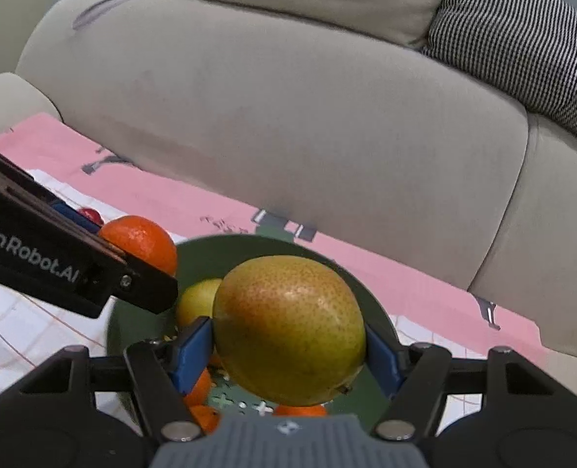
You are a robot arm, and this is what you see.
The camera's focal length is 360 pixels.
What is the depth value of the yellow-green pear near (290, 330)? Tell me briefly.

116 millimetres.

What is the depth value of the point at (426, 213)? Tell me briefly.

462 millimetres.

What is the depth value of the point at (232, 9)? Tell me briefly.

495 millimetres.

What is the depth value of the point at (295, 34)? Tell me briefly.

471 millimetres.

